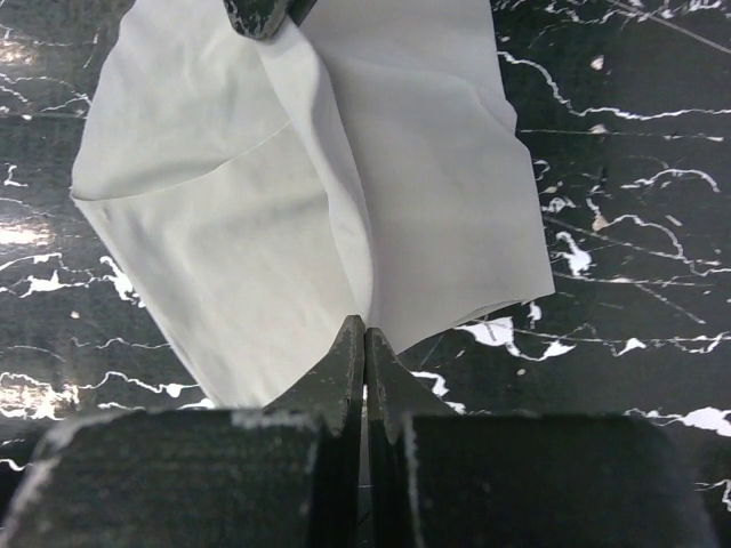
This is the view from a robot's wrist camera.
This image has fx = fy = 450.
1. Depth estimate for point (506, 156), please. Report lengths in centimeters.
18.6 centimeters
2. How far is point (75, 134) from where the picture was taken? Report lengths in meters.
0.203 meters
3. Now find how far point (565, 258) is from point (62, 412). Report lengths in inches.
10.0 inches
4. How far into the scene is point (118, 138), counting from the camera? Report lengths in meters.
0.202 meters
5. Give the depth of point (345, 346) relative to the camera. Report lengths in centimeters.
11.7 centimeters
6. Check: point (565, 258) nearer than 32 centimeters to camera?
yes
